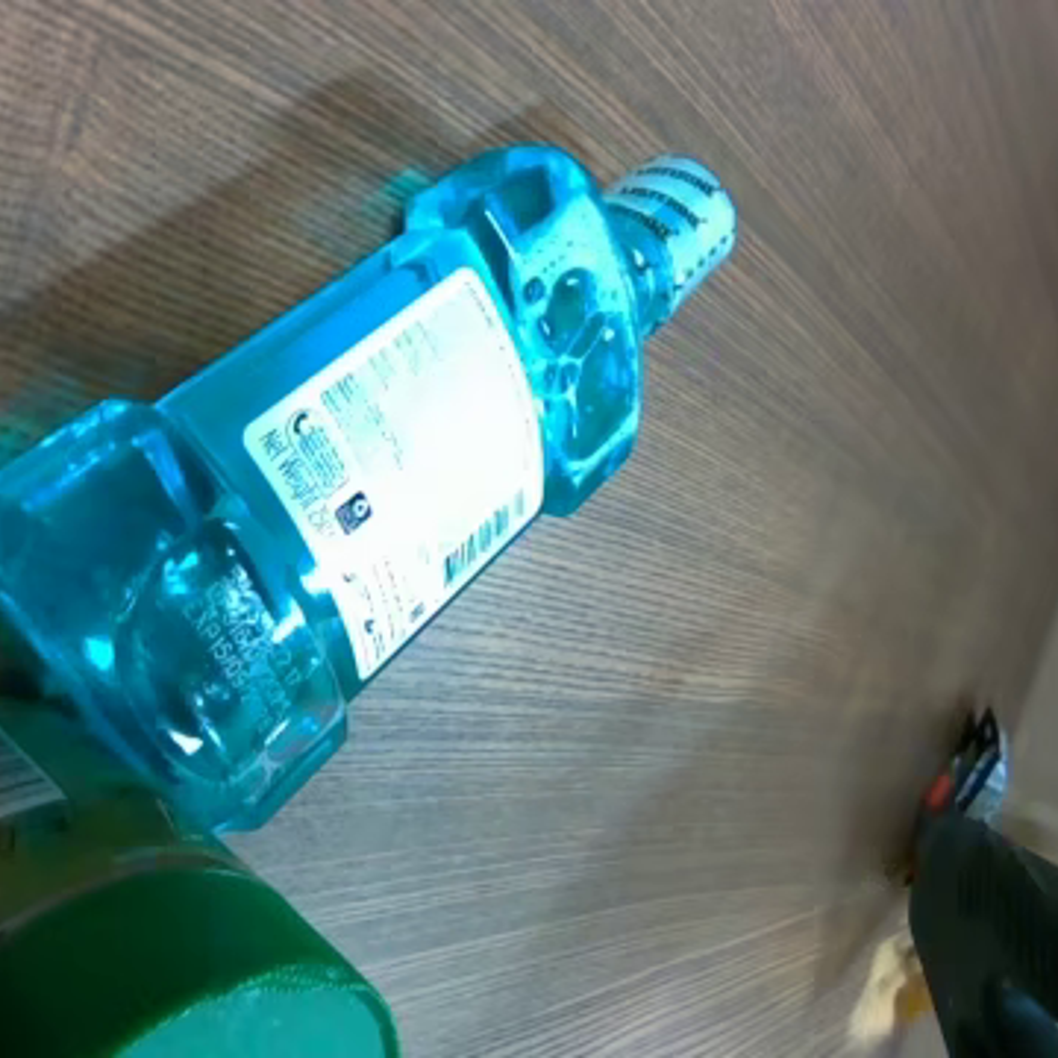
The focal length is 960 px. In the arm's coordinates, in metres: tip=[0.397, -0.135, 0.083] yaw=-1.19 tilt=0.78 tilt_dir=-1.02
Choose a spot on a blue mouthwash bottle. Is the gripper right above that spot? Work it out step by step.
Blue mouthwash bottle: at (239, 530)
Going straight down, the gripper lands at: (122, 653)
Offset right in the image ≈ 0.020 m
Offset up in the image ≈ 0.015 m
Image right, in the arm's axes = (cos(yaw), sin(yaw)) = (cos(-1.19), sin(-1.19)) = (0.372, -0.928)
Image up, in the arm's axes = (-sin(yaw), cos(yaw)) = (0.928, 0.372)
Move = offset right × image right + offset up × image up = 0.020 × (0.372, -0.928) + 0.015 × (0.928, 0.372) = (0.021, -0.013) m
New position = tip + move = (0.397, -0.135) + (0.021, -0.013) = (0.418, -0.148) m
Distance to move = √(0.021² + (-0.013)²) = 0.025 m
Lined up (within 0.02 m)? 0.025 ≥ 0.02, so no
